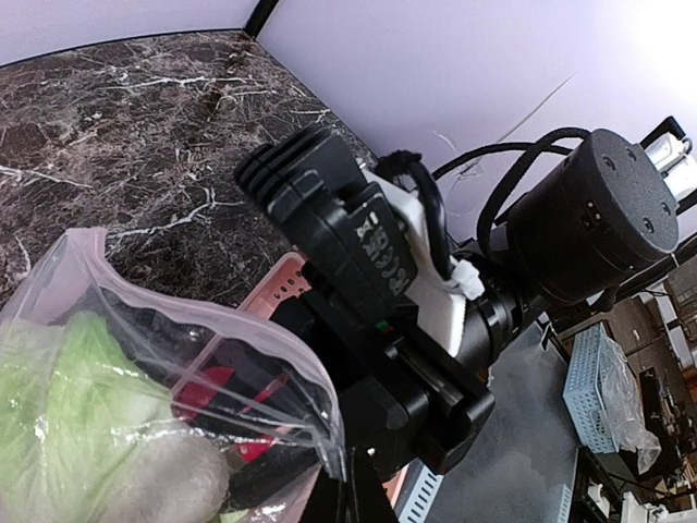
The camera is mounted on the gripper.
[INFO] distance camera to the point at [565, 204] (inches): 4.8
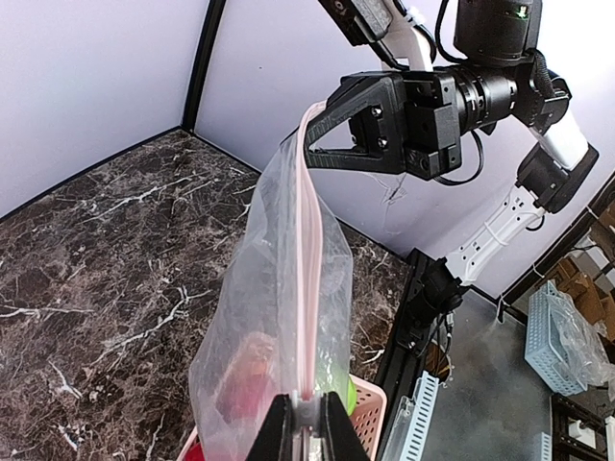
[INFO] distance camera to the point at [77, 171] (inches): 23.9
